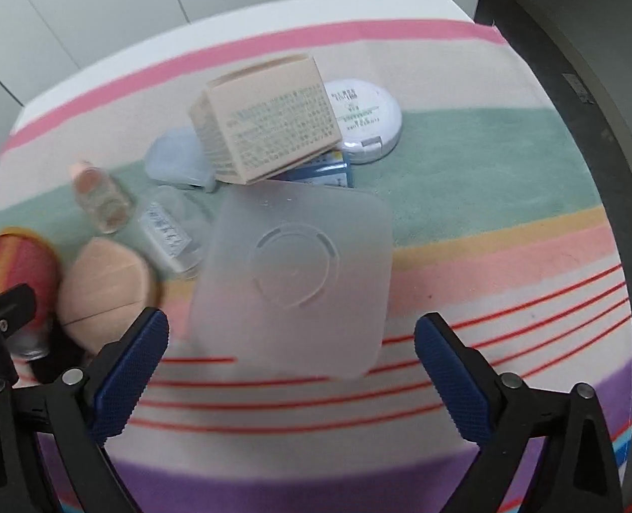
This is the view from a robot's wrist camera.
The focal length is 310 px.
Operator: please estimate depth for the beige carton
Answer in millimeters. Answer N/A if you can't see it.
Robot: 114 mm
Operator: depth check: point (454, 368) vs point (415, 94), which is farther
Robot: point (415, 94)
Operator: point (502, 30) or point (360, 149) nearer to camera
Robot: point (360, 149)
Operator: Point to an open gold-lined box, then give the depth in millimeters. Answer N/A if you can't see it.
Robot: N/A
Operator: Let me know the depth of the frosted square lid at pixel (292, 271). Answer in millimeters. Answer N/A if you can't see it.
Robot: 153 mm
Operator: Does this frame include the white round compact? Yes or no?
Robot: yes
